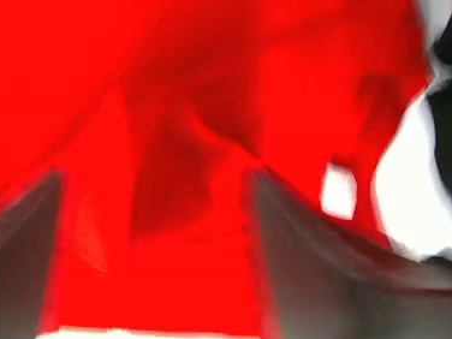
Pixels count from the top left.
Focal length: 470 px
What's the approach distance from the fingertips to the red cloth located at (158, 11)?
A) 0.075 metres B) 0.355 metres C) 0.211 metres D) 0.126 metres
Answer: D) 0.126 metres
